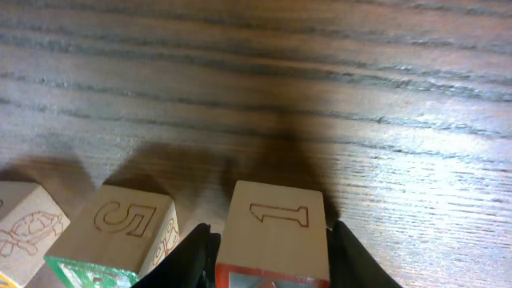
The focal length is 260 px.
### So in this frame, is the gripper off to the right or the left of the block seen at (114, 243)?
Right.

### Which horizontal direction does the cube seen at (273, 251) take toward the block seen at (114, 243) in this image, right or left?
Left.

